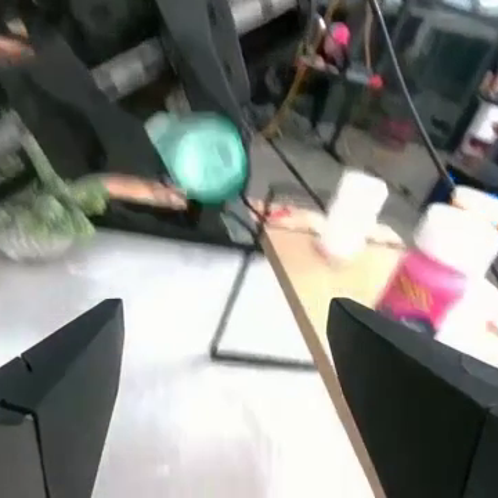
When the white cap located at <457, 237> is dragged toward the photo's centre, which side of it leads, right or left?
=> left
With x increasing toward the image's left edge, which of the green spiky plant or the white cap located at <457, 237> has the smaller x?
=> the white cap
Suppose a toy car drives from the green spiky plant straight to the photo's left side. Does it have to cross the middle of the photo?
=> no
